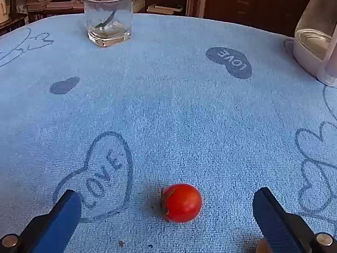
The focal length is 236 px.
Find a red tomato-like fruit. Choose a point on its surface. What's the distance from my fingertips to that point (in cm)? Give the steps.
Where the fingertips would meet: pixel (166, 187), depth ≈ 13.1 cm
Red tomato-like fruit: pixel (181, 203), depth ≈ 14.2 cm
Forward = object depth - fingertip depth = 14.2 - 13.1 = 1.1 cm
Right of the fingertips ≈ 1.0 cm
Down from the fingertips ≈ 1.4 cm
Straight-line distance = √(forward² + right² + down²) = √(1.1² + 1.0² + 1.4²) = 2.0 cm
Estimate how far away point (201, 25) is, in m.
0.39
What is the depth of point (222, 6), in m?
1.70
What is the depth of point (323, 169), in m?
0.19
